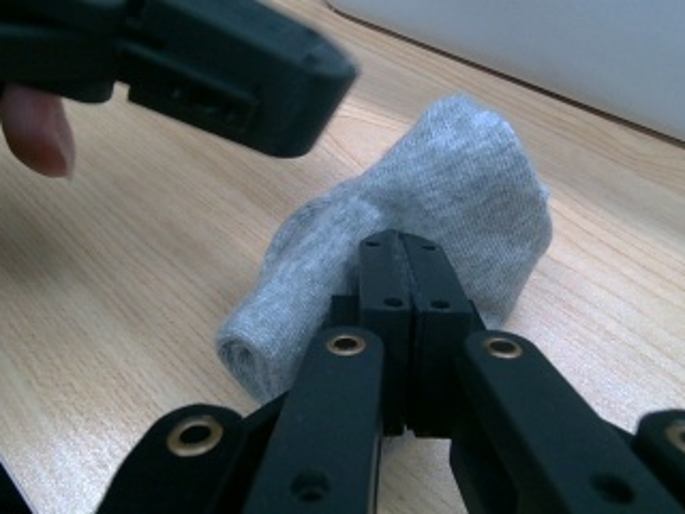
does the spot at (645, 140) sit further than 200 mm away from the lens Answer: no
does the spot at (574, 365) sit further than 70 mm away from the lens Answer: yes
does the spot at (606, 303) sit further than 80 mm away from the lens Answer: yes
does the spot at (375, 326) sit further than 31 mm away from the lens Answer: yes
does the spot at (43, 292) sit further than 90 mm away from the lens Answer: yes
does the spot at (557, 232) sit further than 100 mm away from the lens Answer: yes
